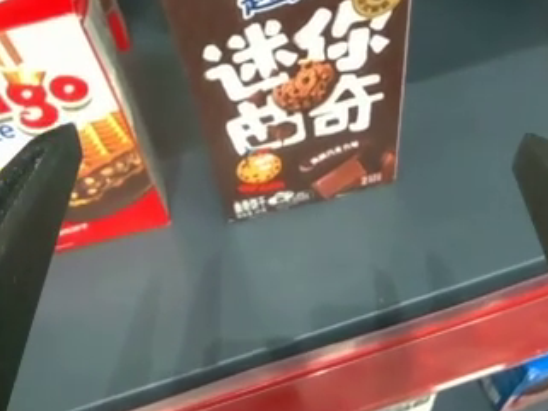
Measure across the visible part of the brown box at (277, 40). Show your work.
Physical size: about 8.9 cm
Edge pixels: (183, 64), (412, 6)
Apparent size = sqrt((412 - 183)^2 + (64 - 6)^2) = 236 px
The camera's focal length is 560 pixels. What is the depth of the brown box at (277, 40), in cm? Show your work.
Depth = focal length * physical size / apparent size = 560 * 8.9 / 236 = 21.1 cm
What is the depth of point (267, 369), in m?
0.249
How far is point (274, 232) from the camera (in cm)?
28.9
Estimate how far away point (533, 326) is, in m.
0.261
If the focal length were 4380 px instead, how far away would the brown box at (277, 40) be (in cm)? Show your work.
Depth = focal length * physical size / apparent size = 4380 * 8.9 / 236 = 165.2 cm
